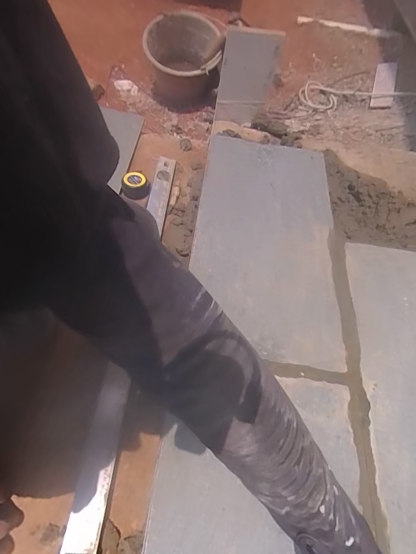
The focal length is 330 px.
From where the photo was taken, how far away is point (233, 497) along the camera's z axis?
43.6 centimetres

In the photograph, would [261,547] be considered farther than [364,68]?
No

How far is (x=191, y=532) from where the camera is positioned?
413 millimetres

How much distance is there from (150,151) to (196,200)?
287 mm

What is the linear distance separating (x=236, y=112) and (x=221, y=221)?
0.440 meters

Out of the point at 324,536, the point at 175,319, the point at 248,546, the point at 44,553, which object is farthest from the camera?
the point at 44,553

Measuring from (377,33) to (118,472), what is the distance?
5.698ft

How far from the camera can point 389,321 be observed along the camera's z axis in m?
0.599

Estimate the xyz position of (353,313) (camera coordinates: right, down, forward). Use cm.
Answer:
(26.9, 6.7, 60.2)

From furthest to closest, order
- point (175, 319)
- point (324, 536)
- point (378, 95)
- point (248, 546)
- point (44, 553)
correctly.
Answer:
point (378, 95) > point (44, 553) > point (248, 546) > point (324, 536) > point (175, 319)

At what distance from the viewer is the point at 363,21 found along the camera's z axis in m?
1.356

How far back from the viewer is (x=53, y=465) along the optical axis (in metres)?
0.547

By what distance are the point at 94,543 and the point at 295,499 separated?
392 millimetres

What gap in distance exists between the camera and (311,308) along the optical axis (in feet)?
1.967

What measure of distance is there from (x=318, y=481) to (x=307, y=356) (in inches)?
12.66

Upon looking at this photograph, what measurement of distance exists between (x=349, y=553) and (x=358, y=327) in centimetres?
39.8

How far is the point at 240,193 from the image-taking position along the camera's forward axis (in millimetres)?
753

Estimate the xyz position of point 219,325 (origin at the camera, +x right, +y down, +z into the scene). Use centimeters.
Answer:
(0.8, 3.3, 21.7)

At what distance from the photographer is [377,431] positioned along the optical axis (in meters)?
0.501

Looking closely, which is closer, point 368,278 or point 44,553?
point 44,553

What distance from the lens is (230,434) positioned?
0.227 metres

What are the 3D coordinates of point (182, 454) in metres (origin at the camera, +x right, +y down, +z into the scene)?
(-0.036, 0.248, 0.455)

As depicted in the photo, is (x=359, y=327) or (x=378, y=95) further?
(x=378, y=95)
